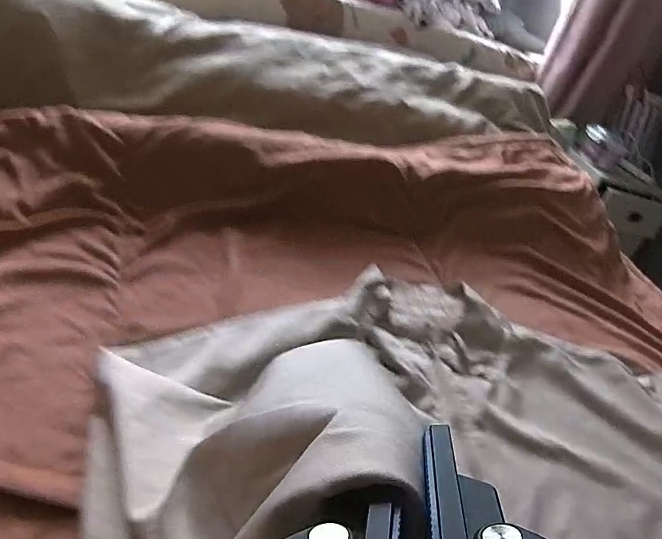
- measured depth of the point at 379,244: 66.0 cm
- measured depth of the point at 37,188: 53.6 cm
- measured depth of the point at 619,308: 66.7 cm
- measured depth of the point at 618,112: 149.6 cm
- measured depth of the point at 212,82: 78.9 cm
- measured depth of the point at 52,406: 35.9 cm
